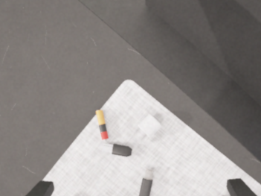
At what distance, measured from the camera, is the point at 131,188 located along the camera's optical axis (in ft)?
1.155

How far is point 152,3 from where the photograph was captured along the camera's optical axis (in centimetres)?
96.1

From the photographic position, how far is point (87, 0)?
106.1cm

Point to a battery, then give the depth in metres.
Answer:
(102, 125), 0.356 metres

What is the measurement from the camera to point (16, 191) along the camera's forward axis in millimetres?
365

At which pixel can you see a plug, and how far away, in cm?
(118, 150), 34.8 cm

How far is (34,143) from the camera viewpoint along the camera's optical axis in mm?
372

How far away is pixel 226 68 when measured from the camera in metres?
0.933

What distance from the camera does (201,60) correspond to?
0.987 metres

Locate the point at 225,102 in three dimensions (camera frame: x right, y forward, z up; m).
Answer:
(0.394, 0.958, -0.021)

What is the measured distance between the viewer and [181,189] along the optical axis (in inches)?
13.61

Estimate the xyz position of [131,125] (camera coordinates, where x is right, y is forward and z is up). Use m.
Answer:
(0.002, 0.363, -0.040)
